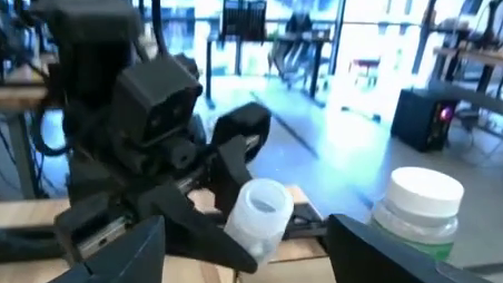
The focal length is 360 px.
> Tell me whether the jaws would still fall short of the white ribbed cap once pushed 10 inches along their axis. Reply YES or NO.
NO
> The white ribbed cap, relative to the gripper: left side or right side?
right
